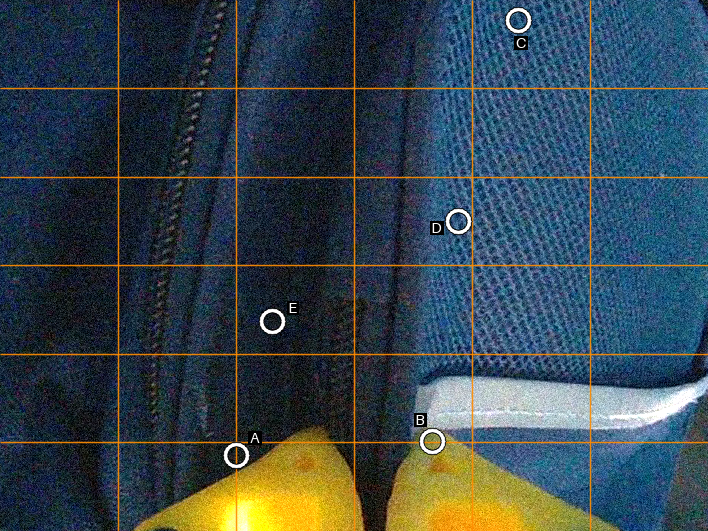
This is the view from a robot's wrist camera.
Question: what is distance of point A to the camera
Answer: 10.2 centimeters

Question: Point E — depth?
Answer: 10.0 centimeters

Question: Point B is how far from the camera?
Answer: 8.6 centimeters

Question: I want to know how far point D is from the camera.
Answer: 9.6 centimeters

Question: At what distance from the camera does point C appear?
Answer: 9.6 centimeters

